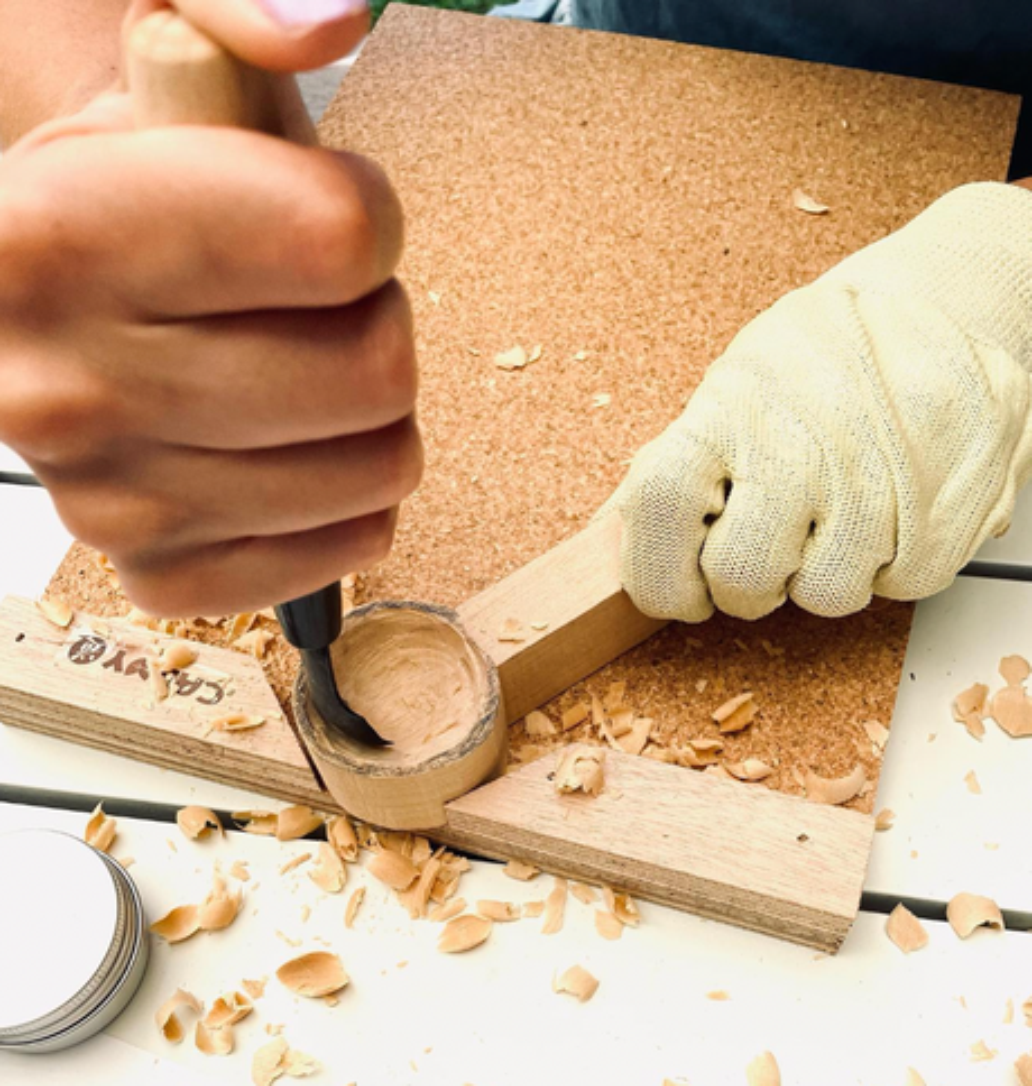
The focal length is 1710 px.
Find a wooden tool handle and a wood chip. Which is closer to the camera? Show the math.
Wooden tool handle: pixel (207, 84), depth ≈ 27.3 cm
Wood chip: pixel (312, 974), depth ≈ 44.9 cm
Depths: 27.3 < 44.9
Closer: wooden tool handle
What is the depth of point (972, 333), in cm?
47.7
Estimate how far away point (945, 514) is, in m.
0.461
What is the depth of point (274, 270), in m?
0.282
